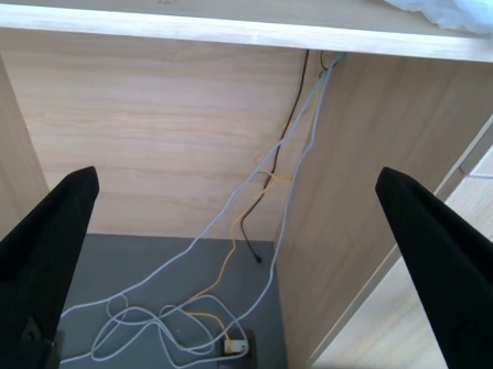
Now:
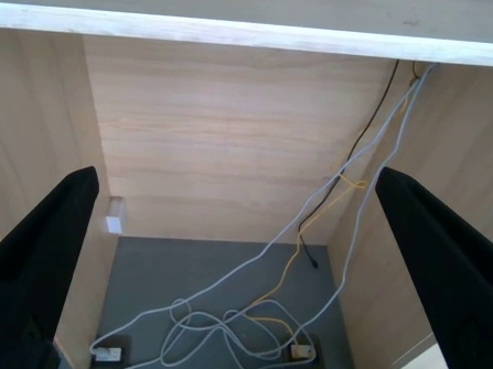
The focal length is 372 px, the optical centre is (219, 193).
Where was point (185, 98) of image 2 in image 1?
[104, 92]
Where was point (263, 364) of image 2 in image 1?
[194, 358]
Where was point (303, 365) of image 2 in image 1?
[235, 359]
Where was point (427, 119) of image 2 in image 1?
[335, 111]
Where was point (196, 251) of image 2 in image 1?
[141, 247]
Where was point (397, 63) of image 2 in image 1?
[307, 55]
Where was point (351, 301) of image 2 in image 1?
[288, 295]
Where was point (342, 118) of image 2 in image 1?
[264, 111]
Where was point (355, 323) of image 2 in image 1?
[288, 318]
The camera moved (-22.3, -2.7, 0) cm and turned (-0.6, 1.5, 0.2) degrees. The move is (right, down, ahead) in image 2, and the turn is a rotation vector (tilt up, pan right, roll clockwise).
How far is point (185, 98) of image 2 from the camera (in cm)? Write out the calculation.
Same point in image 1: (104, 92)
Lens distortion: small
With the camera's turn undone = (104, 92) rotated by (0.6, -1.5, -0.2) degrees = (93, 87)
Shift in x = 93 - 185 = -92 px
Pixels from centre = 93 - 219 = -126 px
Depth = (focal length · move right - pixels from centre · move ahead) / shift = (372 · (-22.3) - (-126) · 0) / (-92) = (-8295.6 - 0) / (-92) = -8295.6 / (-92) = 90.2 cm
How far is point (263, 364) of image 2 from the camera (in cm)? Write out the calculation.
Same point in image 1: (194, 358)
Lens distortion: small
With the camera's turn undone = (194, 358) rotated by (0.6, -1.5, -0.2) degrees = (185, 354)
Shift in x = 185 - 263 = -78 px
Pixels from centre = 185 - 219 = -34 px
Depth = (focal length · move right - pixels from centre · move ahead) / shift = (372 · (-22.3) - (-34) · 0) / (-78) = (-8295.6 - 0) / (-78) = -8295.6 / (-78) = 106.4 cm
